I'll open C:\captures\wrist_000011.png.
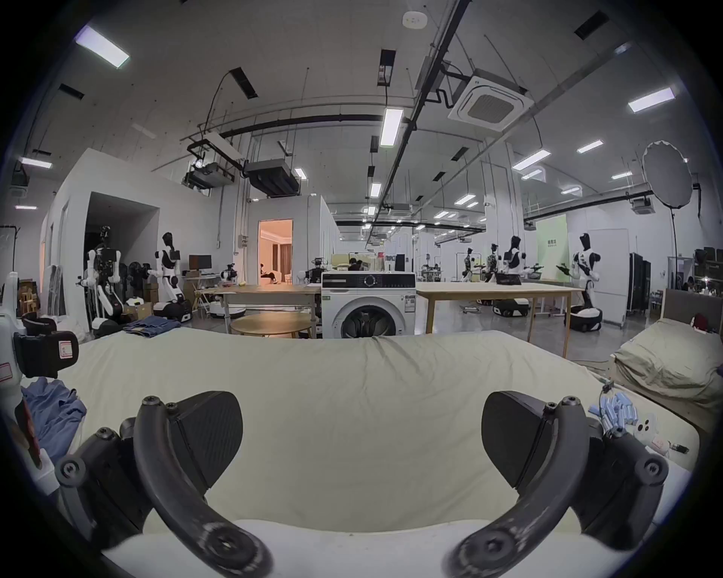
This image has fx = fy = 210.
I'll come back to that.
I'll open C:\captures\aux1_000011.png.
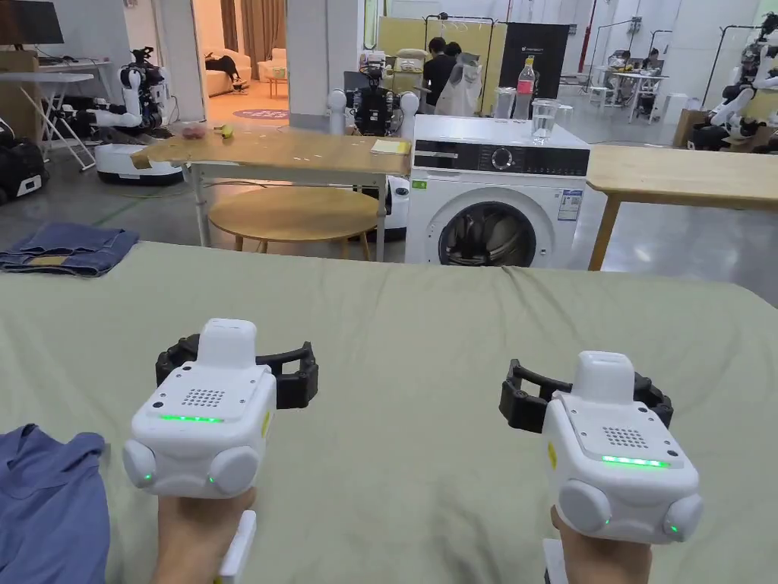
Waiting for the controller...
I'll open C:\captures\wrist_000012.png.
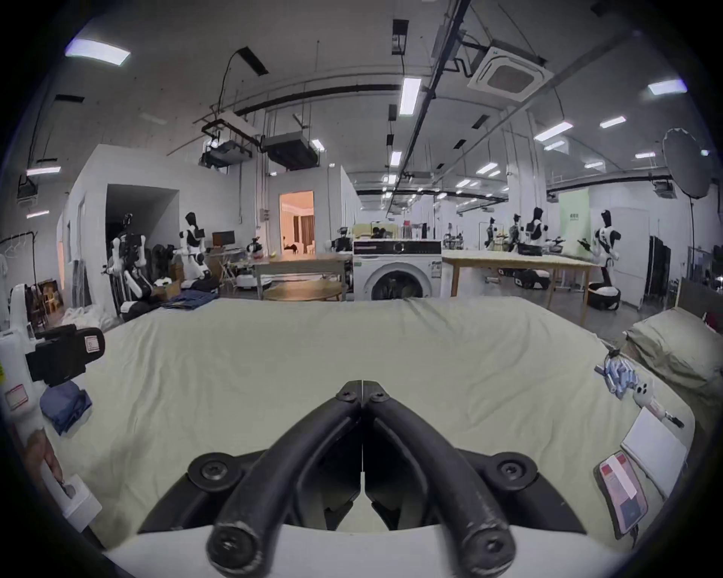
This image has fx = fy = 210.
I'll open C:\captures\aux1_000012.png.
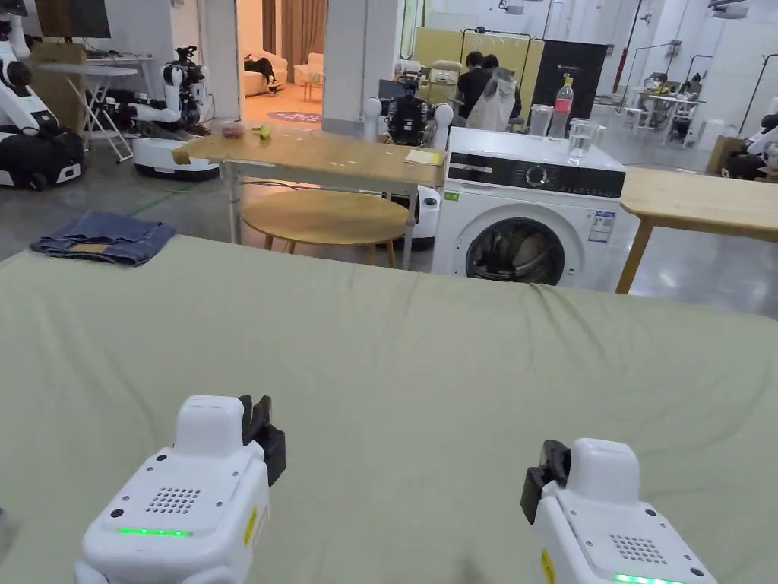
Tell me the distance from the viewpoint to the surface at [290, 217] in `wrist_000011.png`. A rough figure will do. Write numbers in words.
six hundred centimetres
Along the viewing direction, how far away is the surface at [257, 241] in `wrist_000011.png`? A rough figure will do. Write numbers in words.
six hundred one centimetres
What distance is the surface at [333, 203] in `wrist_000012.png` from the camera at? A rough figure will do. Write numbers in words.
five hundred ninety-nine centimetres
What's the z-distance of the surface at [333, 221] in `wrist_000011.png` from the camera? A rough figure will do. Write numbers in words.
eight hundred nine centimetres
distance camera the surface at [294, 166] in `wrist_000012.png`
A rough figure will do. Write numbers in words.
five hundred forty-six centimetres
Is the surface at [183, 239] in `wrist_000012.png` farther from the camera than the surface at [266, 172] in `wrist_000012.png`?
no
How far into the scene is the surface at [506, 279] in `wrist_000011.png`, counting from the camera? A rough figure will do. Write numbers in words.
one hundred seventy-seven centimetres
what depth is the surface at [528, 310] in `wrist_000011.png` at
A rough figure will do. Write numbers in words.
three hundred twenty-eight centimetres
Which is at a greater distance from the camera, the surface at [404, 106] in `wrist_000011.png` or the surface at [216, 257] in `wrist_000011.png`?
the surface at [216, 257] in `wrist_000011.png`
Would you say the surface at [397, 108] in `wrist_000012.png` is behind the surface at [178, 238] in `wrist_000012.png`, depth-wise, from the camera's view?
yes
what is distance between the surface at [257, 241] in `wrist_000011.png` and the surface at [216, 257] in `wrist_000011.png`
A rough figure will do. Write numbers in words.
one hundred thirty-seven centimetres
